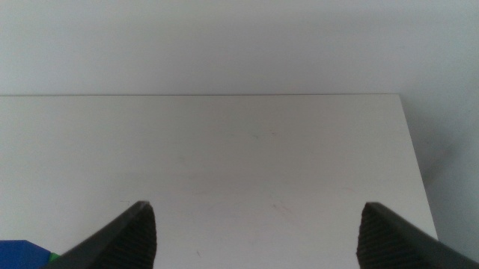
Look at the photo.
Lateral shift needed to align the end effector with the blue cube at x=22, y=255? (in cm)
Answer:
left: 24.3cm
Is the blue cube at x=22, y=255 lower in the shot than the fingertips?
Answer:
yes
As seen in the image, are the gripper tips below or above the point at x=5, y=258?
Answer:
above
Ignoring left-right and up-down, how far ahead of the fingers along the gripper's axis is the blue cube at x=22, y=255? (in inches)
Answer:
roughly 7.8in
